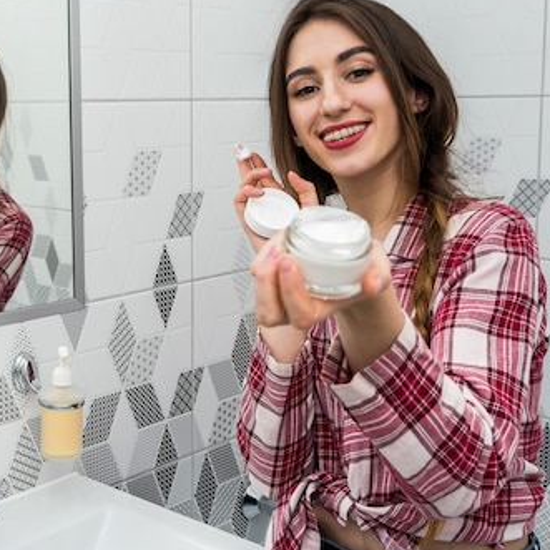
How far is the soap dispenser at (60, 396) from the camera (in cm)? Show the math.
Opposite edges: (60, 346), (60, 461)
Physical size ≈ 17.1 cm
Size in the image = 461 − 346 = 115 px
Focal length ≈ 980 px
Depth = focal length × physical size ÷ size in the image = 980 × 17.1 ÷ 115 = 145.7 cm
